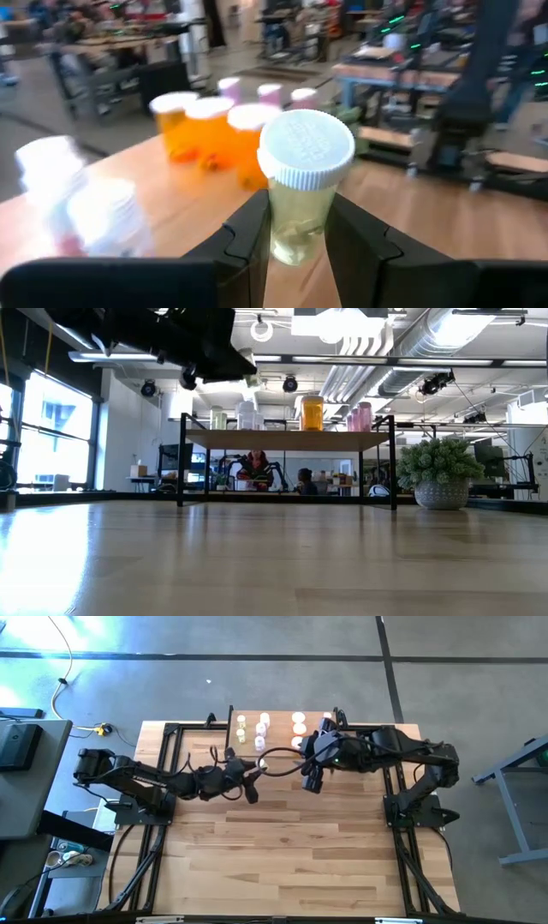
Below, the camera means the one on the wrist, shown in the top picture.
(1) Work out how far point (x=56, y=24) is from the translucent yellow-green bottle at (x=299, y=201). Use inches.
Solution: 148.4 in
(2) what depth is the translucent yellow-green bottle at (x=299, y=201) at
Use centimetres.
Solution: 8.1 cm
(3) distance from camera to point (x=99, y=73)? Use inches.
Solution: 119.3 in
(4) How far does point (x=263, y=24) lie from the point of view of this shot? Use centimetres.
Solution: 569.8 cm
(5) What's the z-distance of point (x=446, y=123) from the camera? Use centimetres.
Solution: 49.8 cm
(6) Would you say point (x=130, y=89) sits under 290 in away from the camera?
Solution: yes
